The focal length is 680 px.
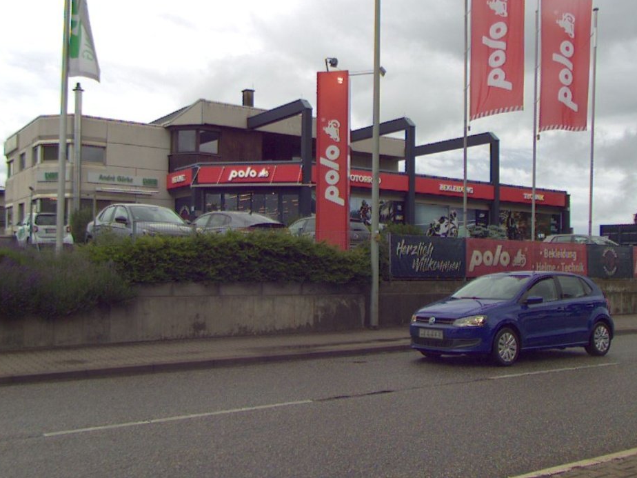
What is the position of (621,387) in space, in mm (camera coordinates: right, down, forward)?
(3567, 1694, 8390)

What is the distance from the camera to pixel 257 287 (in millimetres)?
13784

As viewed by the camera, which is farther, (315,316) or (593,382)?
(315,316)

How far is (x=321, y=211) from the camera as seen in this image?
16.0 meters

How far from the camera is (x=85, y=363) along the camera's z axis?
30.3 ft

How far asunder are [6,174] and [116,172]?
9323 mm

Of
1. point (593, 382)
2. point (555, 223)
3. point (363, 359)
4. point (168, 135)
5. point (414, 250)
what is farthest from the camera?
point (555, 223)

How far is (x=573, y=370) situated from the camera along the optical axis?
9768 millimetres

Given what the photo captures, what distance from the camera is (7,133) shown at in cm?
4011

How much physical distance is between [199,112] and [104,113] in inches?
204

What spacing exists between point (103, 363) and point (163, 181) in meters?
29.5

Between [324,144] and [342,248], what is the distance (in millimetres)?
2552

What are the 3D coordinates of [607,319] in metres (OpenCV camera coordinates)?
(5.01, 1.36, 12.35)

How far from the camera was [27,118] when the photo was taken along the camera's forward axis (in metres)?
36.8

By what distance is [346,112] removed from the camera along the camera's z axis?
16678 millimetres

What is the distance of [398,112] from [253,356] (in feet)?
98.9

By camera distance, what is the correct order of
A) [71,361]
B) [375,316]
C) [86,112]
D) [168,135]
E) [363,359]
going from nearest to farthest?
[71,361], [363,359], [375,316], [86,112], [168,135]

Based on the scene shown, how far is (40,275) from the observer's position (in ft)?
35.7

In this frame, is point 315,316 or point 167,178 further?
point 167,178

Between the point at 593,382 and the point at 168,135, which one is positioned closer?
the point at 593,382

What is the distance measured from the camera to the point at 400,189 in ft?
127

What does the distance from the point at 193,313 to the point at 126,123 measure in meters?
26.5

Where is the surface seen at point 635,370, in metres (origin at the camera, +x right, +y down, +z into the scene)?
(4.30, 1.72, 9.69)
